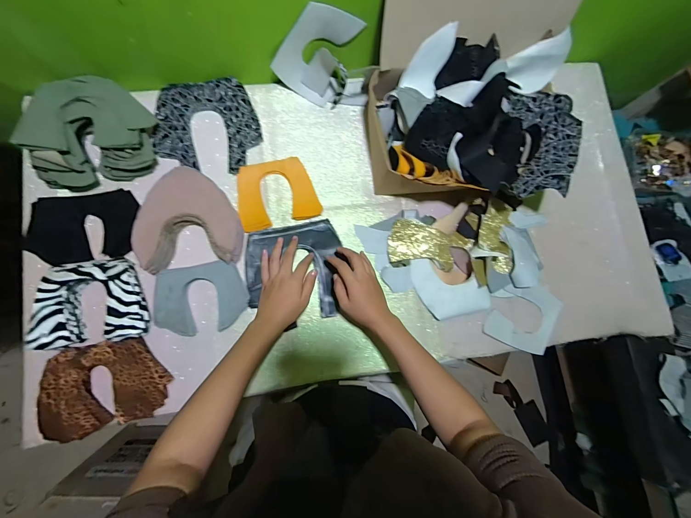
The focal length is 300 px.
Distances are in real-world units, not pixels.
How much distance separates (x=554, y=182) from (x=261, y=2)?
557 mm

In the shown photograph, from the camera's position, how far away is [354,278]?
467 millimetres

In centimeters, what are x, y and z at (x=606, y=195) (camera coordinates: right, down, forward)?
(54.6, -13.2, 62.4)

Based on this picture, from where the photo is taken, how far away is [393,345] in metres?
0.446

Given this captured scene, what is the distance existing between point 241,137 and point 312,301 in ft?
1.130

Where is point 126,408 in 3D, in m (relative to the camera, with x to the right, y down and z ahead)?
(-0.351, 0.240, 0.478)

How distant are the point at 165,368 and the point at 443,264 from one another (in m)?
0.532

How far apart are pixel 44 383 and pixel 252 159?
1.635 ft

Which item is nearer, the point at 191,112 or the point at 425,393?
the point at 425,393

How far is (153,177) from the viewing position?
56.4cm

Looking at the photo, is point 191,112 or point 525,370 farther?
point 525,370

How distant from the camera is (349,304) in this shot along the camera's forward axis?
466 mm

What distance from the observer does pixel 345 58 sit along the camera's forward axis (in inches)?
22.17

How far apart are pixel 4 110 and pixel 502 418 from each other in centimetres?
170.9

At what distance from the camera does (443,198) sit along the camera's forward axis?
1.918 feet

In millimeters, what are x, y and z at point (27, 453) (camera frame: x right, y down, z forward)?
(-1138, 697, 1067)

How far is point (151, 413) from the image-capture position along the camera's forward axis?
0.501 meters

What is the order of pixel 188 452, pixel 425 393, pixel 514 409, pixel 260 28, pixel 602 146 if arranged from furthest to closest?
pixel 514 409, pixel 602 146, pixel 260 28, pixel 425 393, pixel 188 452

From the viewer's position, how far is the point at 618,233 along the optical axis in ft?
2.006

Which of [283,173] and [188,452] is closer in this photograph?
[188,452]

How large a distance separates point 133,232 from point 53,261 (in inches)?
5.70

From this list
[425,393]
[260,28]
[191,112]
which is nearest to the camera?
[425,393]

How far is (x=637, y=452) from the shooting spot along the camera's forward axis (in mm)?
702
